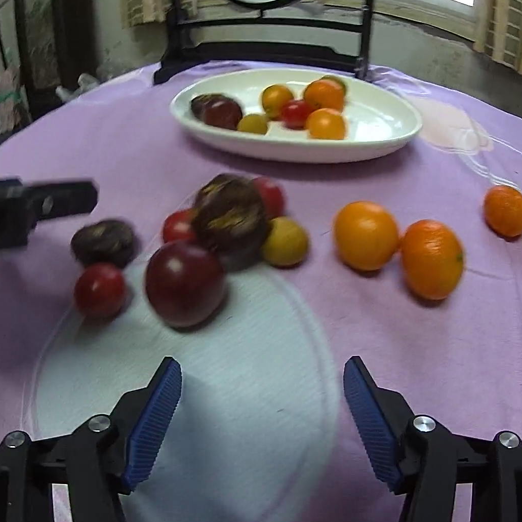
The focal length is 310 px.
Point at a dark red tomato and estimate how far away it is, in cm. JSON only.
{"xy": [184, 284], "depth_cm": 13.2}
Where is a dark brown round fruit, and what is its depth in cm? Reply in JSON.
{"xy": [103, 242], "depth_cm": 15.7}
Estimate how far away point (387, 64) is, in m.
0.800
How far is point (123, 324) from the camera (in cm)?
15.2
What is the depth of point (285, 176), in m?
0.232
